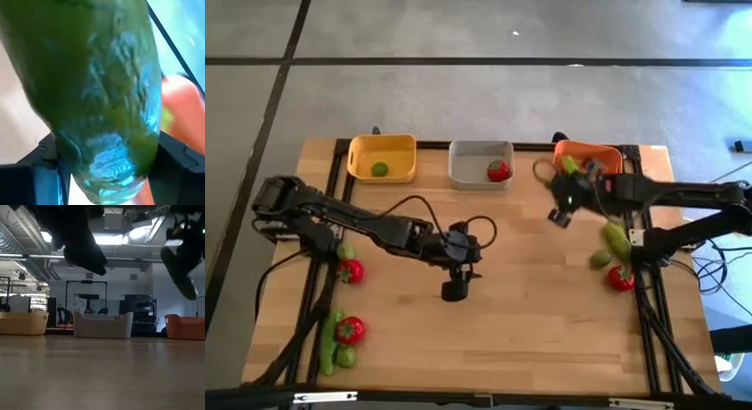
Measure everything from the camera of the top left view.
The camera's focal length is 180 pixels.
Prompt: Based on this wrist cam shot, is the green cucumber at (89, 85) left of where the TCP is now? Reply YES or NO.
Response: YES

